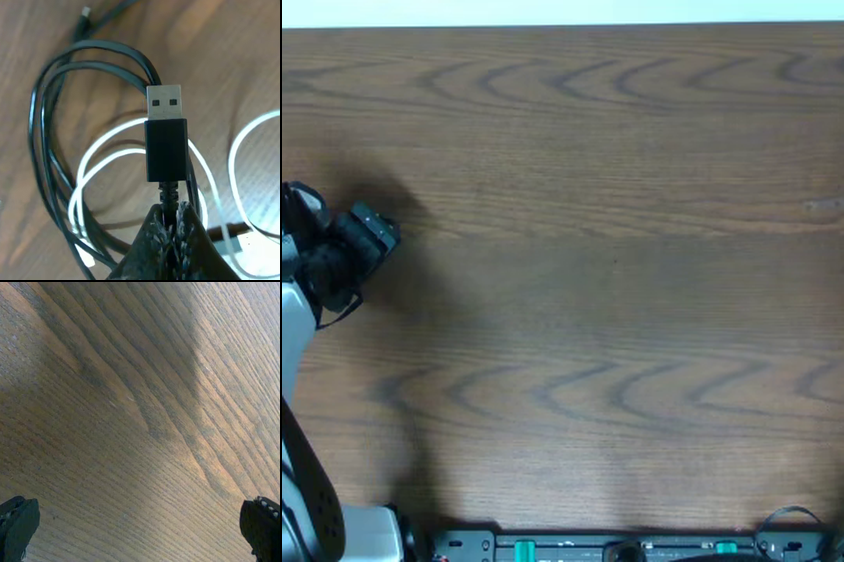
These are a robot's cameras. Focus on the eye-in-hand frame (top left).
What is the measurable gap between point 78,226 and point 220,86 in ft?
0.522

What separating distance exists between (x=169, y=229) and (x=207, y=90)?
0.424 feet

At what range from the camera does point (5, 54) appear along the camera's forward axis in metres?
0.216

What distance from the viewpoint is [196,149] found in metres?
0.187

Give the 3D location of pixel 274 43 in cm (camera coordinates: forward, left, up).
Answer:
(16.7, -9.4, 6.8)

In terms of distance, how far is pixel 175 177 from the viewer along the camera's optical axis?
88 mm

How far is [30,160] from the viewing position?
22.0 cm

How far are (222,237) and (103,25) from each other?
18.5 cm

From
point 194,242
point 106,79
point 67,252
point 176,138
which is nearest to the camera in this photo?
point 194,242

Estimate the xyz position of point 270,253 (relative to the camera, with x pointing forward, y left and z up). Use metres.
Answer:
(0.181, -0.099, -0.086)

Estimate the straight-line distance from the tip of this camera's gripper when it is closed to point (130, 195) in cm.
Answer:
11.0

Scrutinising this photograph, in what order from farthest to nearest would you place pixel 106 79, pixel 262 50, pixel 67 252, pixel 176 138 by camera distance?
pixel 67 252 > pixel 106 79 > pixel 262 50 > pixel 176 138

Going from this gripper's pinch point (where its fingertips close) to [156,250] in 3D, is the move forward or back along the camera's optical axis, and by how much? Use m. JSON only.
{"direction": "back", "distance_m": 0.031}

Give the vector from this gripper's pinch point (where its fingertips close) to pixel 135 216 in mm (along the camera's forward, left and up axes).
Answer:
(109, 13, -27)

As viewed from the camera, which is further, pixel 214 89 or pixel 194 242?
pixel 214 89

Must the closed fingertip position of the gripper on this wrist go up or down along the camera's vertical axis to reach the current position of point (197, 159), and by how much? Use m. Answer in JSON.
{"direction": "up", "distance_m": 0.020}

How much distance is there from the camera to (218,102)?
0.180m

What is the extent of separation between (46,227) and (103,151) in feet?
0.278

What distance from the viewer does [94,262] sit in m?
0.215

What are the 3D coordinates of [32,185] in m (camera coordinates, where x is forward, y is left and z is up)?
(0.222, 0.090, -0.038)

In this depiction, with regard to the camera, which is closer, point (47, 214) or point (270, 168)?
point (270, 168)

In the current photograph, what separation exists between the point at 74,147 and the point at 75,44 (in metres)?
0.081

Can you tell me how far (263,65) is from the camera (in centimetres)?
17.0

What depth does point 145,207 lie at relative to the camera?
7.89 inches

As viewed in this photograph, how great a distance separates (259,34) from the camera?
169 millimetres

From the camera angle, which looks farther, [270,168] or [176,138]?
[270,168]

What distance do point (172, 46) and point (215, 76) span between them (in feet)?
0.129
